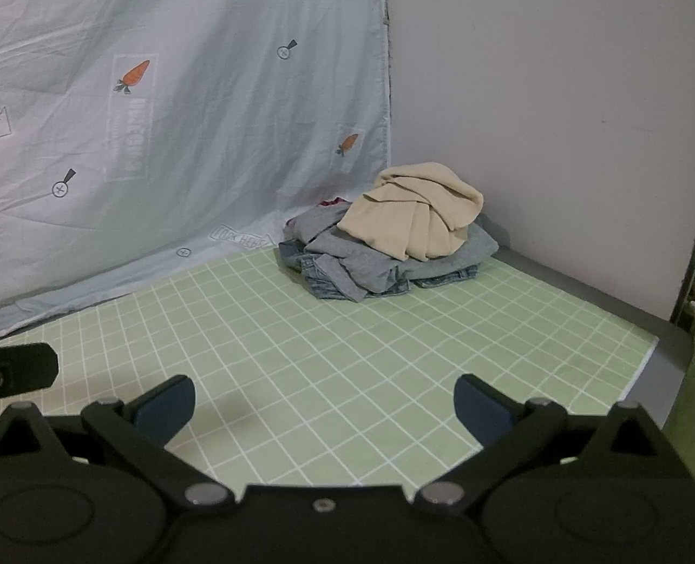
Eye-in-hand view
Compared with the surface at [502, 452], is the surface at [267, 110] closer to the camera? (yes/no) no
What is the distance between the surface at [550, 40] and the surface at [460, 455], measured point to point, in mm? 618 mm
Point to the beige garment, then give the depth in mm. Answer "absent" if you can't see it. [414, 217], 630 mm
